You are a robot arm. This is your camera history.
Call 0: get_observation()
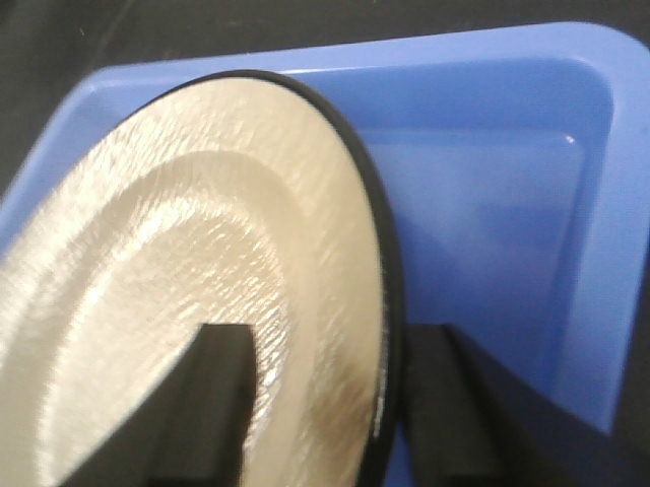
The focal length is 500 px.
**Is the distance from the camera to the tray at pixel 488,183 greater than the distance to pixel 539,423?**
Yep.

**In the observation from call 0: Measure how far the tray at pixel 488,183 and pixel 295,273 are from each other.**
Roughly 3.9 inches.

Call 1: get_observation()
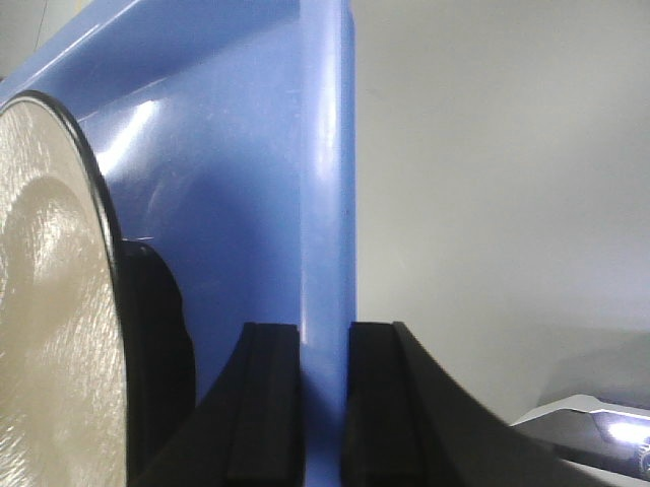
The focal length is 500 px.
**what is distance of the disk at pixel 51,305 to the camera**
Roughly 8.7 inches.

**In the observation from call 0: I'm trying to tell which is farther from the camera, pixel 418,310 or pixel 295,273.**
Pixel 418,310.

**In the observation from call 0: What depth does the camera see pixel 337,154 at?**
Roughly 5.1 inches.

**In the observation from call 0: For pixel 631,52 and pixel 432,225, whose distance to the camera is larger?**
Pixel 432,225.

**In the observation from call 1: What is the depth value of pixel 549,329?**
Roughly 41.4 inches.

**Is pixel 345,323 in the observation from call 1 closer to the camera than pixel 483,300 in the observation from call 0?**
Yep.

